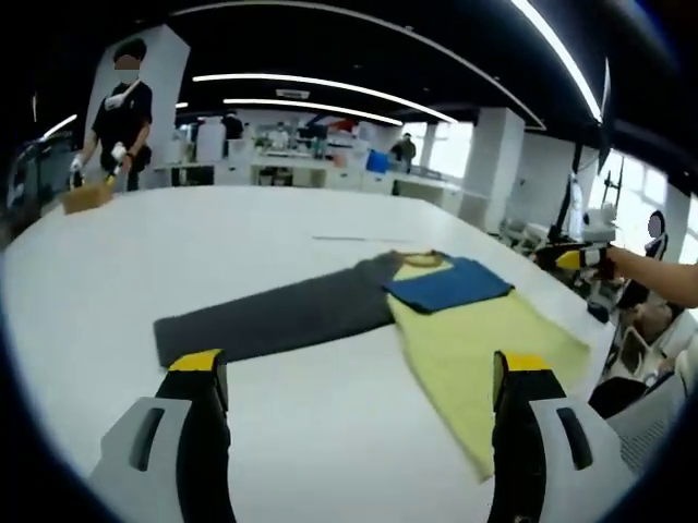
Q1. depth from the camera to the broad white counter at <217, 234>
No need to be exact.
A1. It's roughly 45 centimeters from the lens.

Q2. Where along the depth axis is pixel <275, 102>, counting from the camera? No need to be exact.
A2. 503 centimeters, roughly.

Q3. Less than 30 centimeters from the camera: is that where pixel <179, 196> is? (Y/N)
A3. N.

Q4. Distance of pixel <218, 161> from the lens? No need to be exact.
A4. That's 184 centimeters.

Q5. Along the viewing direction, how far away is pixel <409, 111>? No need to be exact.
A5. 552 centimeters or so.

